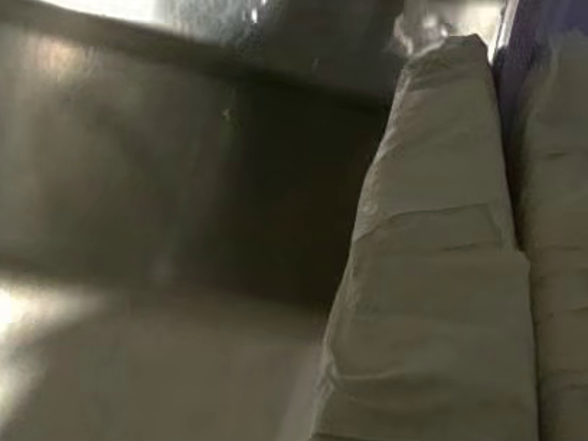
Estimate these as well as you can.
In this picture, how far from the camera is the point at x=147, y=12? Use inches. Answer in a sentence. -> In camera coordinates, the point at x=147, y=12 has a depth of 17.3in.
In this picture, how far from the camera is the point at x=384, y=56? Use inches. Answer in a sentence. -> In camera coordinates, the point at x=384, y=56 has a depth of 17.6in.
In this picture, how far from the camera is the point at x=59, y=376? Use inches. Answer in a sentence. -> In camera coordinates, the point at x=59, y=376 has a depth of 11.2in.
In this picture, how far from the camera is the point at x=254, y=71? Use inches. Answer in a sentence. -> In camera coordinates, the point at x=254, y=71 has a depth of 17.7in.
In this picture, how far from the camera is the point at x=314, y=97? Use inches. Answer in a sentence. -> In camera coordinates, the point at x=314, y=97 has a depth of 17.9in.
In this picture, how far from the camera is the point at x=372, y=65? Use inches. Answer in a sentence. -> In camera coordinates, the point at x=372, y=65 has a depth of 17.7in.
